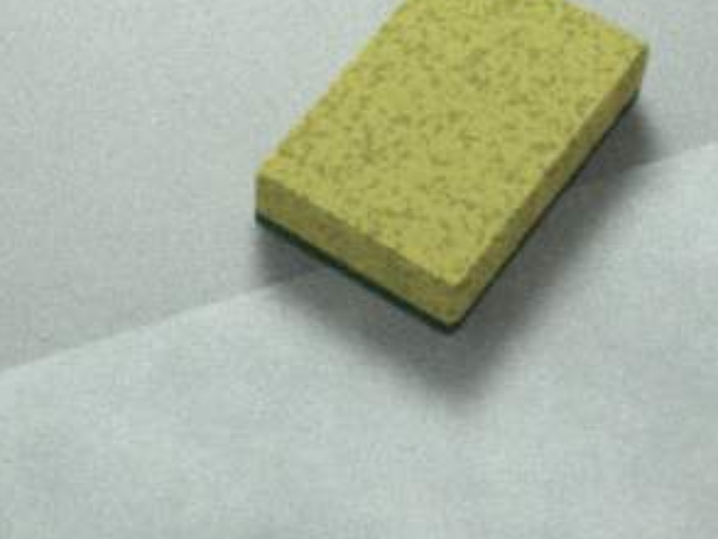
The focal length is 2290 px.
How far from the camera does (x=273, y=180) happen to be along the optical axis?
0.660 m

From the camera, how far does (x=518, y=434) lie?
0.649 metres

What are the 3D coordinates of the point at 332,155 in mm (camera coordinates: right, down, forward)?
(-8, -33, 666)

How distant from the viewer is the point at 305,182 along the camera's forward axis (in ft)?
2.167

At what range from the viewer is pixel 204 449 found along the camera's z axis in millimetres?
642

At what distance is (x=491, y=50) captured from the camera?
689mm

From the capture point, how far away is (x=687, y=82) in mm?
718

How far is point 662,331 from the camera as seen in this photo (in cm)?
66.9

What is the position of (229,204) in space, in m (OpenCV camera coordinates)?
(-0.039, -0.020, 0.686)

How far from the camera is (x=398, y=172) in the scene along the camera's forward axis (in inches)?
26.13

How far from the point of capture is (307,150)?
0.666 m
